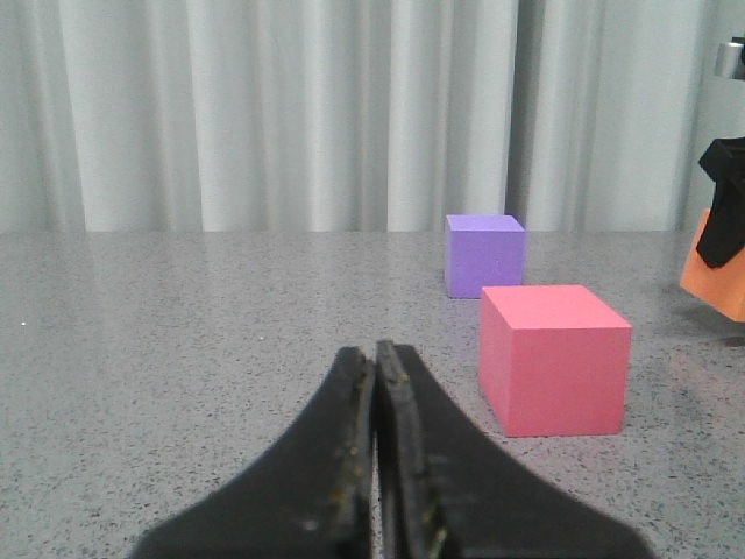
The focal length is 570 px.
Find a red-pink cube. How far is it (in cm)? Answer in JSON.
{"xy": [554, 346], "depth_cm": 28.4}
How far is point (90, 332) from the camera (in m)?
0.429
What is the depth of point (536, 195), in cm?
71.7
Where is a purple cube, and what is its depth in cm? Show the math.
Location: (484, 245)
Endpoints: (446, 256), (524, 256)
Apparent size = 524 - 446 = 78 px
Actual size: about 6.5 cm
Depth = focal length * actual size / apparent size = 570 * 6.5 / 78 = 47.5 cm
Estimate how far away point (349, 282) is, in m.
0.534
